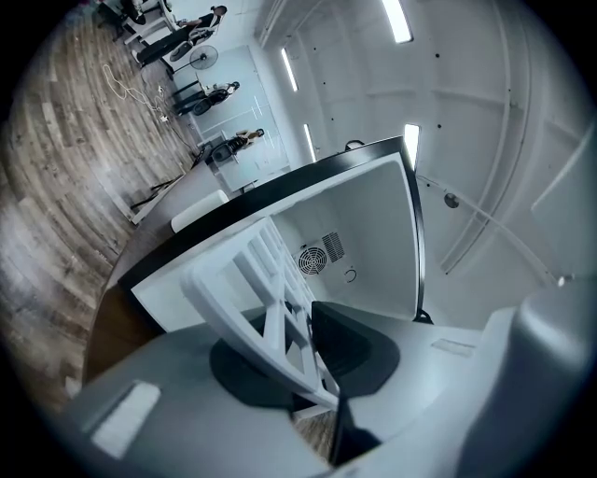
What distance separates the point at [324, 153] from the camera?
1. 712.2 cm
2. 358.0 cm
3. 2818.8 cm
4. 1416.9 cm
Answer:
2
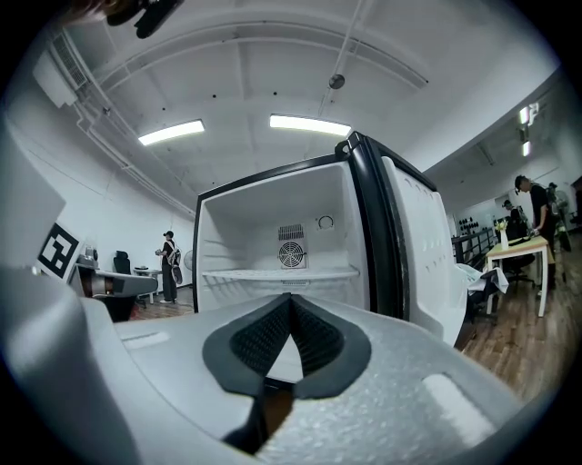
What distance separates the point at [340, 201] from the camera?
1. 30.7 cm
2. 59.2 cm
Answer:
1
